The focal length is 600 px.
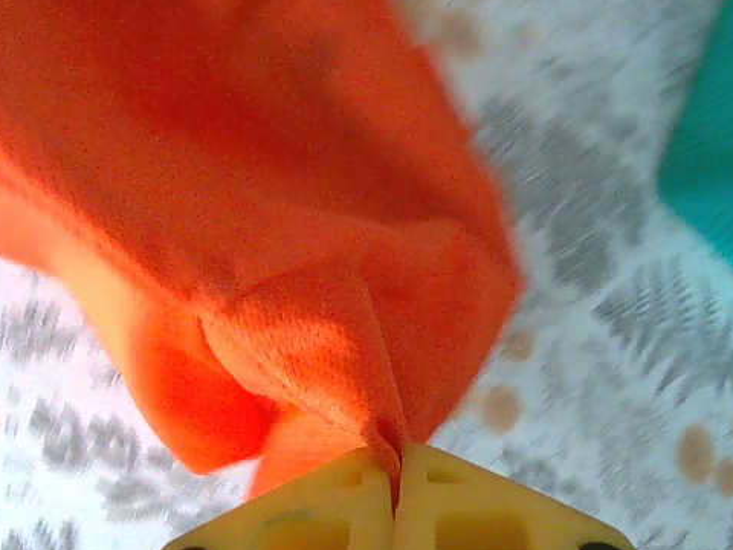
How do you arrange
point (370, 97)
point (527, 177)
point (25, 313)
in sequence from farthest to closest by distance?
point (527, 177) → point (370, 97) → point (25, 313)

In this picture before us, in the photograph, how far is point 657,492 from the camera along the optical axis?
398 mm

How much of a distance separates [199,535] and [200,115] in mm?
215

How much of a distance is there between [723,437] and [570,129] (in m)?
0.254

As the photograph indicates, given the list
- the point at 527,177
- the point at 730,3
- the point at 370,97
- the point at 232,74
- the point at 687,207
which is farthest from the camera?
the point at 730,3

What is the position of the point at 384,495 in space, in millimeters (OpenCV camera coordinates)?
(2, 28, 76)

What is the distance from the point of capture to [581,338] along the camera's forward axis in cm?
37.5

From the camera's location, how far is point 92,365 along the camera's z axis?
0.842ft

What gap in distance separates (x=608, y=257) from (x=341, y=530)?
357mm

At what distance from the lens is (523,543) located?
68 millimetres

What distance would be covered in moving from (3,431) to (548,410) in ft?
0.926

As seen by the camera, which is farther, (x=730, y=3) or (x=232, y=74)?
(x=730, y=3)

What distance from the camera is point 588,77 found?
0.387 meters

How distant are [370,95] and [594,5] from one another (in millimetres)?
201

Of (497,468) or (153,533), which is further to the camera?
(497,468)

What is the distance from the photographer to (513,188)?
357 millimetres

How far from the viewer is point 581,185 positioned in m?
0.380

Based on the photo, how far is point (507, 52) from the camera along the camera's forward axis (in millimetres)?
359

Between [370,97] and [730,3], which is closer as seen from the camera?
[370,97]

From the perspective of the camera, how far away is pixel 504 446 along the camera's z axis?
346 mm

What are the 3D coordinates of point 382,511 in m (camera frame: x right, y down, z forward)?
(0.002, 0.028, 0.072)

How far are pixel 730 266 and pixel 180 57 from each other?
0.412 m

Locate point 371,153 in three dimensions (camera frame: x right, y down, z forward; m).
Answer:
(0.003, -0.061, 0.297)
